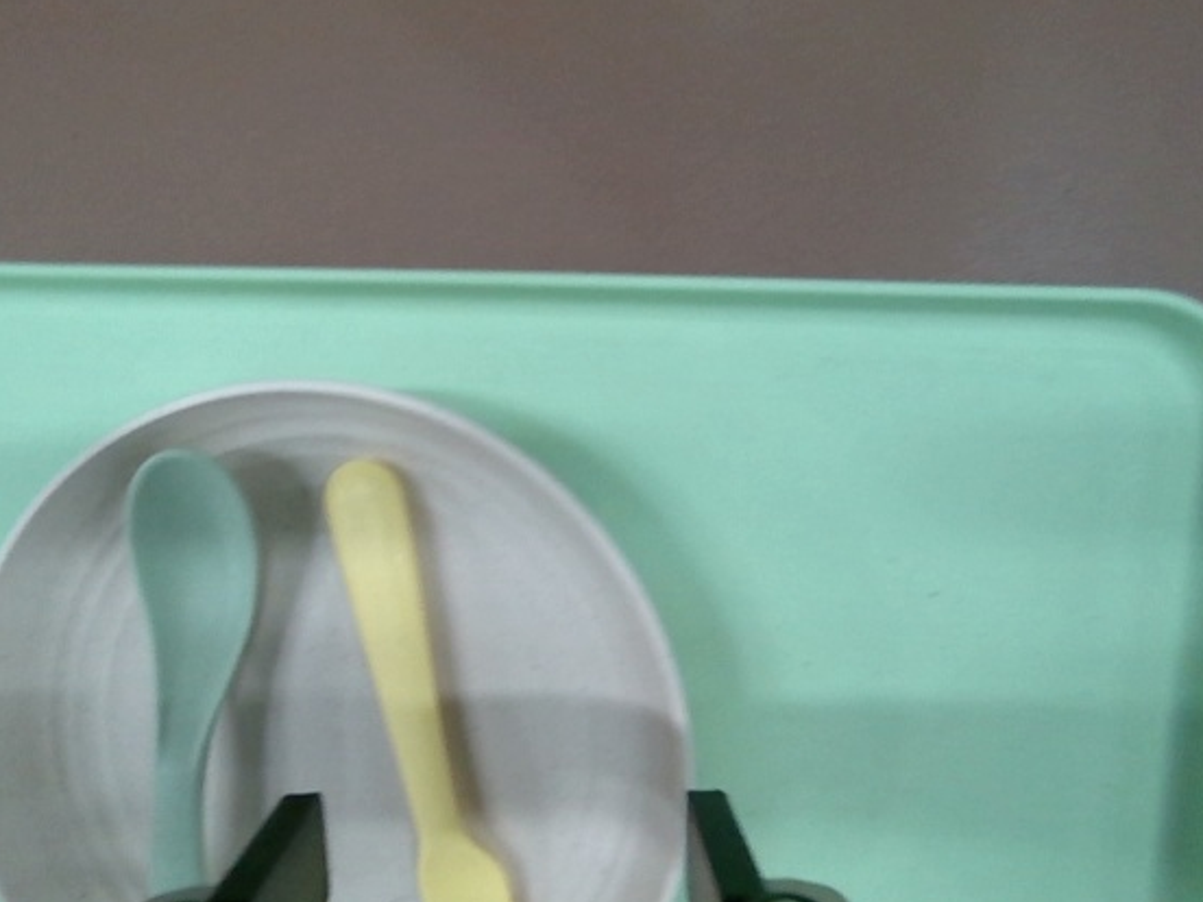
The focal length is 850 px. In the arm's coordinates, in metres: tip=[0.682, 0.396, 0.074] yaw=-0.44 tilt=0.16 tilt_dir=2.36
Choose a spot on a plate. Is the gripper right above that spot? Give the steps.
Plate: pixel (563, 689)
Going straight down, the gripper lands at: (557, 719)
Offset right in the picture: about 0.002 m
Offset up in the picture: about 0.008 m
Picture right, in the arm's axes = (cos(yaw), sin(yaw)) = (cos(-0.44), sin(-0.44)) = (0.905, -0.426)
Picture up, in the arm's axes = (-sin(yaw), cos(yaw)) = (0.426, 0.905)
Move = offset right * picture right + offset up * picture up = 0.002 * (0.905, -0.426) + 0.008 * (0.426, 0.905) = (0.005, 0.006) m
New position = tip + move = (0.682, 0.396) + (0.005, 0.006) = (0.687, 0.402) m
Length of the move = sqrt(0.005^2 + 0.006^2) = 0.008 m
Lined up (within 0.02 m)? 0.008 < 0.02, so yes
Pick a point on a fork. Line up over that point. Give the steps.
Fork: pixel (465, 894)
Going straight down, the gripper lands at: (557, 719)
Offset right in the picture: about -0.026 m
Offset up in the picture: about -0.049 m
Picture right, in the arm's axes = (cos(yaw), sin(yaw)) = (cos(-0.44), sin(-0.44)) = (0.905, -0.426)
Picture up, in the arm's axes = (-sin(yaw), cos(yaw)) = (0.426, 0.905)
Move = offset right * picture right + offset up * picture up = -0.026 * (0.905, -0.426) + (-0.049) * (0.426, 0.905) = (-0.044, -0.033) m
New position = tip + move = (0.682, 0.396) + (-0.044, -0.033) = (0.638, 0.363) m
Length of the move = sqrt((-0.044)^2 + (-0.033)^2) = 0.055 m
Lined up before moving (within 0.02 m)? 0.055 >= 0.02, so no
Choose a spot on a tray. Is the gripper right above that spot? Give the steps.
Tray: pixel (931, 523)
Going straight down, the gripper lands at: (557, 719)
Offset right in the picture: about 0.099 m
Offset up in the picture: about 0.053 m
Picture right, in the arm's axes = (cos(yaw), sin(yaw)) = (cos(-0.44), sin(-0.44)) = (0.905, -0.426)
Picture up, in the arm's axes = (-sin(yaw), cos(yaw)) = (0.426, 0.905)
Move = offset right * picture right + offset up * picture up = 0.099 * (0.905, -0.426) + 0.053 * (0.426, 0.905) = (0.112, 0.006) m
New position = tip + move = (0.682, 0.396) + (0.112, 0.006) = (0.794, 0.402) m
Length of the move = sqrt(0.112^2 + 0.006^2) = 0.112 m
Lined up (within 0.02 m)? 0.112 >= 0.02, so no
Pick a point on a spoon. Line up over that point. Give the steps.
Spoon: pixel (195, 547)
Going straight down, the gripper lands at: (557, 719)
Offset right in the picture: about -0.094 m
Offset up in the picture: about 0.050 m
Picture right, in the arm's axes = (cos(yaw), sin(yaw)) = (cos(-0.44), sin(-0.44)) = (0.905, -0.426)
Picture up, in the arm's axes = (-sin(yaw), cos(yaw)) = (0.426, 0.905)
Move = offset right * picture right + offset up * picture up = -0.094 * (0.905, -0.426) + 0.050 * (0.426, 0.905) = (-0.064, 0.085) m
New position = tip + move = (0.682, 0.396) + (-0.064, 0.085) = (0.618, 0.481) m
Length of the move = sqrt((-0.064)^2 + 0.085^2) = 0.106 m
Lined up before moving (within 0.02 m)? 0.106 >= 0.02, so no
